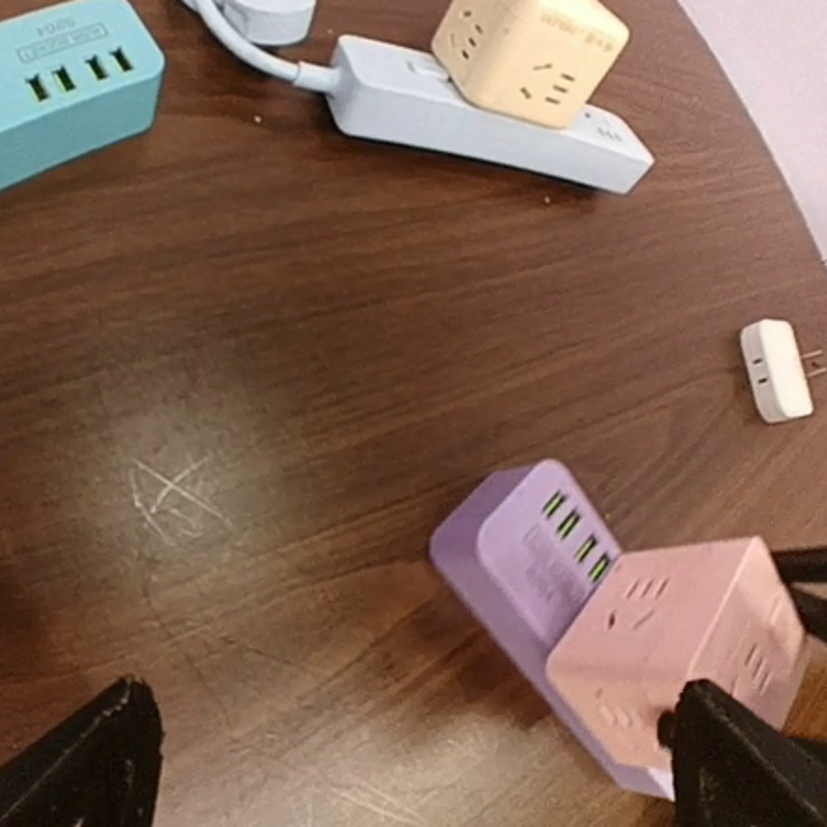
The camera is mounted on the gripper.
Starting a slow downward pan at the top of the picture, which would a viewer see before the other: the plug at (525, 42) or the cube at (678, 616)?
The plug.
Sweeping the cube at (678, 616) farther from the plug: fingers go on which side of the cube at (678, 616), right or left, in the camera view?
Left.
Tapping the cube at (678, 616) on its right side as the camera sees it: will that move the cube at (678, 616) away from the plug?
No.
